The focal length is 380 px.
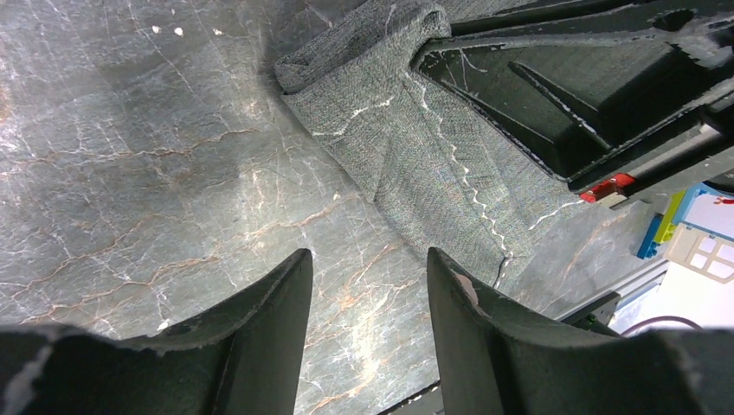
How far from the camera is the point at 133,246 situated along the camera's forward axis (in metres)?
0.157

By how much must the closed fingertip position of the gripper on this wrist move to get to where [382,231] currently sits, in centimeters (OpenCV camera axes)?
(0.8, -0.4, 8.5)

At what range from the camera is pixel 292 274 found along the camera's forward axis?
109mm

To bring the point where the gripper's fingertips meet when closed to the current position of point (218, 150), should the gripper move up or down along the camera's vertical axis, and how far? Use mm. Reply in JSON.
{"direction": "up", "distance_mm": 44}

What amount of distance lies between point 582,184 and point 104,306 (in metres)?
0.207

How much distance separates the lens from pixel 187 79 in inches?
5.66

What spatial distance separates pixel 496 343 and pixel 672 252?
0.586 m

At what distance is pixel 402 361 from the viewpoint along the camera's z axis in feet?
1.009

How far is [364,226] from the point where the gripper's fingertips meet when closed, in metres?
0.076

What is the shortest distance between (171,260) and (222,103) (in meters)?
0.075

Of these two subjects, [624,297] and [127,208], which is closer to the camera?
[127,208]

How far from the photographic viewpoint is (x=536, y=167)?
0.985ft

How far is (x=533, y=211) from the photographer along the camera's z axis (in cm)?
32.6

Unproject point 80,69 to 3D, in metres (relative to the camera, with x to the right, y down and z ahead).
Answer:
(-0.099, -0.047, 0.126)

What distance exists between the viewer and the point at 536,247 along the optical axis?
1.173ft

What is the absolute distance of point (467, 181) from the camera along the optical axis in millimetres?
247

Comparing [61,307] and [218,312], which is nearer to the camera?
[218,312]

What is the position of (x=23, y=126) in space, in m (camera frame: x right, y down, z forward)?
(-0.116, -0.027, 0.123)

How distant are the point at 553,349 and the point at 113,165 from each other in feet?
0.521

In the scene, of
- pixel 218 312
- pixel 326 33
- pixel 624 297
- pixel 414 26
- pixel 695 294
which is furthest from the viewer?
pixel 695 294

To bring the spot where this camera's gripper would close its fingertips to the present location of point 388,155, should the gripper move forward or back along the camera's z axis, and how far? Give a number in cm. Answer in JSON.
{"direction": "forward", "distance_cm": 5.8}

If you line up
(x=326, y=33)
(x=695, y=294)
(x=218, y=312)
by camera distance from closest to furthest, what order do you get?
(x=218, y=312)
(x=326, y=33)
(x=695, y=294)

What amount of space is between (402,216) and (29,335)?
206 mm

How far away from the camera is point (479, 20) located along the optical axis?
14.2 centimetres

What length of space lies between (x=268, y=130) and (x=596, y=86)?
0.132 m

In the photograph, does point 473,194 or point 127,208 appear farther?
point 473,194

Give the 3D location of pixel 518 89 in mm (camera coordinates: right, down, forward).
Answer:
(54, -44, 139)
